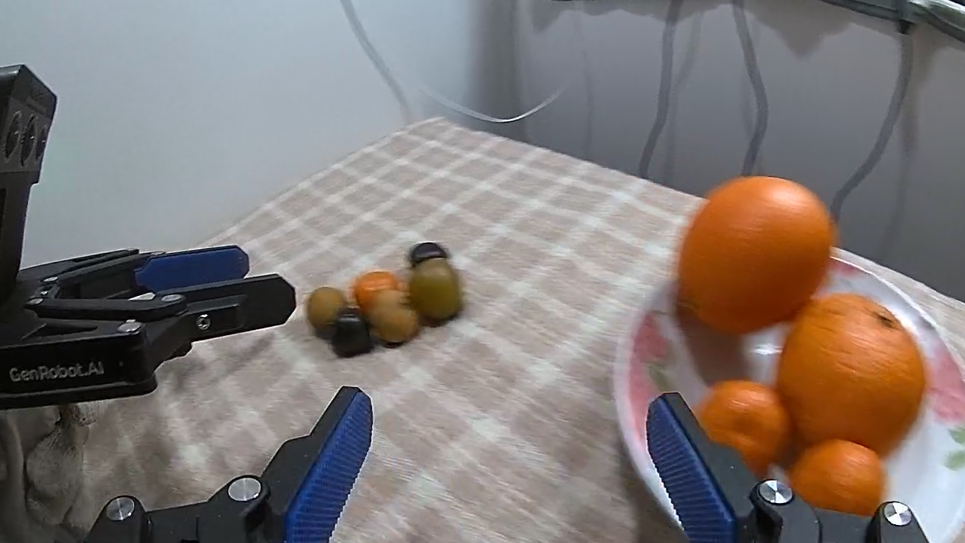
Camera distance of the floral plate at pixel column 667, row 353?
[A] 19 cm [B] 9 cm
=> [A] 19 cm
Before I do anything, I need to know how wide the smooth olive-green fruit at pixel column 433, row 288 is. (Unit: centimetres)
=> 3 cm.
